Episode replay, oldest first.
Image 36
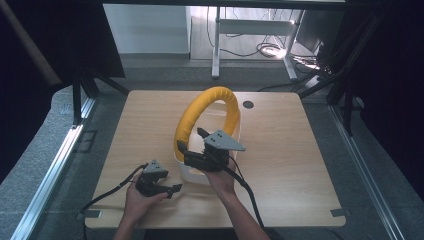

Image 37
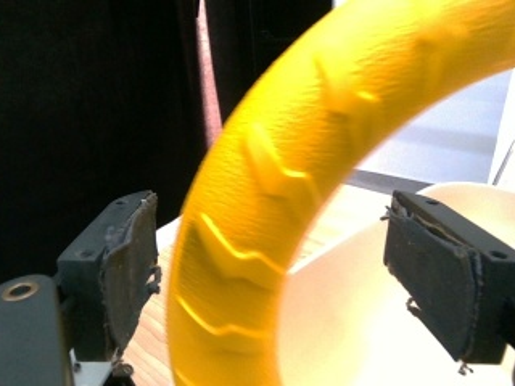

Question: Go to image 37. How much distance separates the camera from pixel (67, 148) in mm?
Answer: 1017 millimeters.

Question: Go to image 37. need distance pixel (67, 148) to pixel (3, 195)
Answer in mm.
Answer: 211 millimeters.

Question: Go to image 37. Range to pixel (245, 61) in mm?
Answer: 1418 millimeters.

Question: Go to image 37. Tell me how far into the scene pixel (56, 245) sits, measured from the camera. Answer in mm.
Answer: 1068 millimeters.

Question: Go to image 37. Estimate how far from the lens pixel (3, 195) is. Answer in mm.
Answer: 933 millimeters.

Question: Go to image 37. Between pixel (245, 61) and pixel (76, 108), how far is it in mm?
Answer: 696 millimeters.

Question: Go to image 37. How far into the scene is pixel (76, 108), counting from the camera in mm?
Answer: 1009 millimeters.

